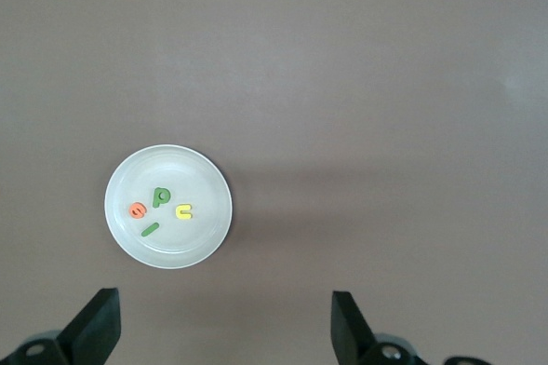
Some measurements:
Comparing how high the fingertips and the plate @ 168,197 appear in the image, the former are lower.
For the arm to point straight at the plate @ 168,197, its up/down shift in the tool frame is 3.7 cm down.
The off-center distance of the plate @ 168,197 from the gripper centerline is 11.9 cm to the left.
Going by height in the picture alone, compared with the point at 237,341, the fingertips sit higher.
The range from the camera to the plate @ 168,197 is 57.5 cm.
